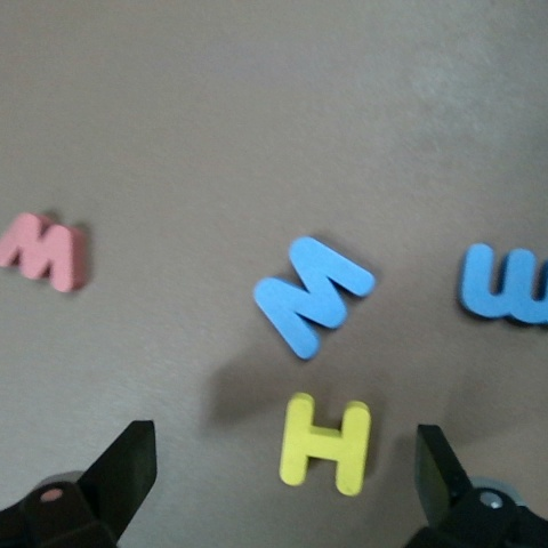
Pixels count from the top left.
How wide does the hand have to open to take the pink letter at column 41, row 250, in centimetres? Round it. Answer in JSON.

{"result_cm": 2}

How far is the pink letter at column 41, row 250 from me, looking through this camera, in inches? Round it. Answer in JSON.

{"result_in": 7}

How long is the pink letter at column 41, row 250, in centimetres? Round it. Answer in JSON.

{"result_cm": 3}

